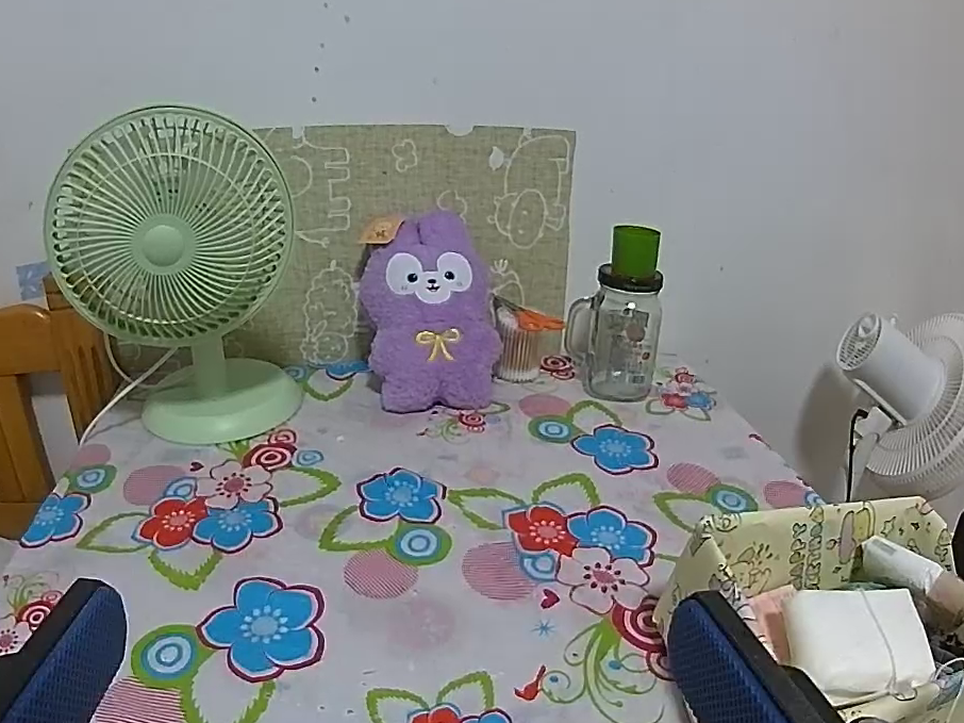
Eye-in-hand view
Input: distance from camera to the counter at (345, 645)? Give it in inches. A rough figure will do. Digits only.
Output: 16
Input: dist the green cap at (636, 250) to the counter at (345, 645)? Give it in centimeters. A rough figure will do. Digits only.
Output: 49
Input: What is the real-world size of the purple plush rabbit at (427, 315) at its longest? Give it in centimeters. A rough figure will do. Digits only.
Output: 21
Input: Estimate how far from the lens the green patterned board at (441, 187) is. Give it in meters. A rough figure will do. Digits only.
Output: 0.73
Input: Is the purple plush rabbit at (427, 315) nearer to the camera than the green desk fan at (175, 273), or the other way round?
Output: green desk fan
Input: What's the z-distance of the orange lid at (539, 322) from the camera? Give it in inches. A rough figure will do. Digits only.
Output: 28
